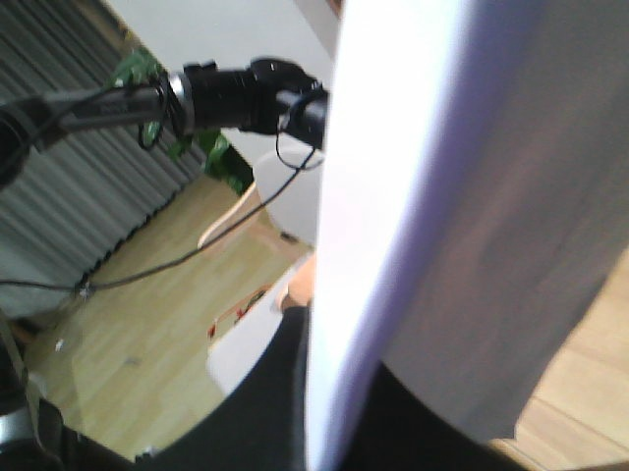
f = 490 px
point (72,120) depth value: 39.6cm
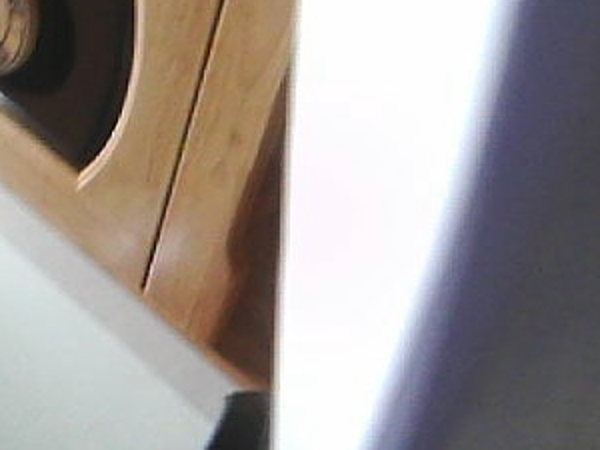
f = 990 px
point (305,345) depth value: 8.5cm
